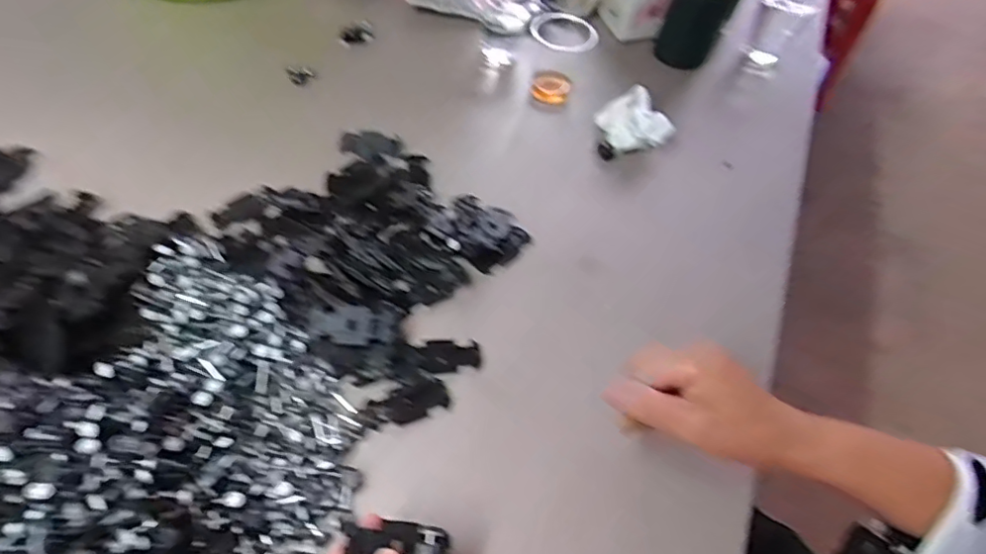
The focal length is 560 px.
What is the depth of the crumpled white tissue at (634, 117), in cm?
60.7
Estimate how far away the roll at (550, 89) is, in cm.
66.3
